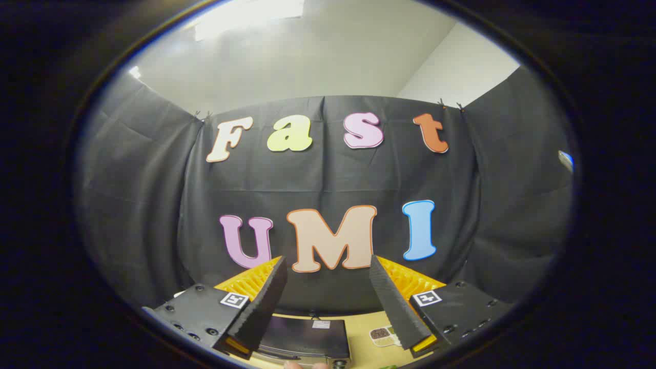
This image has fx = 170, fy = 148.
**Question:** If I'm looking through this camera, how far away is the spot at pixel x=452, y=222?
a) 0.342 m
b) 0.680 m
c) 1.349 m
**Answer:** b

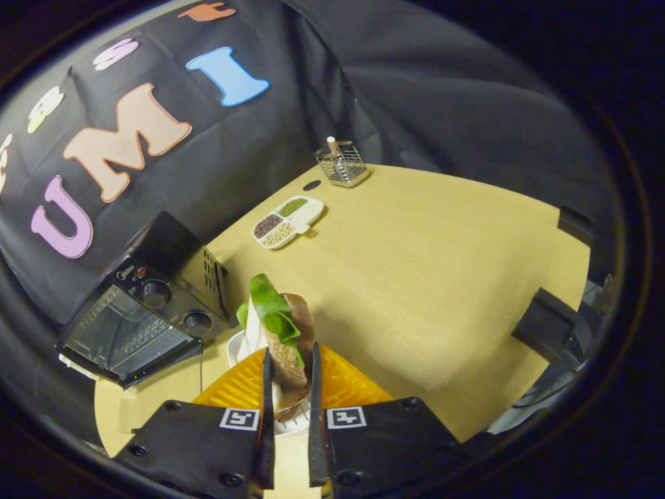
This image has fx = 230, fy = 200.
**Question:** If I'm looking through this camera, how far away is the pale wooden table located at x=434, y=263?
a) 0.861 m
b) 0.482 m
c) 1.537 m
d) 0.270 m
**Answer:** d

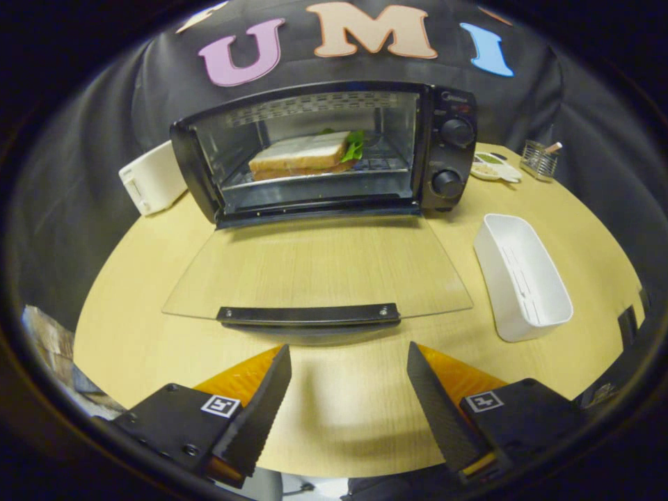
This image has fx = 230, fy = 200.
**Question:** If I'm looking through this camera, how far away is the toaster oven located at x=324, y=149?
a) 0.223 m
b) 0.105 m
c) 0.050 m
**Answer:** a

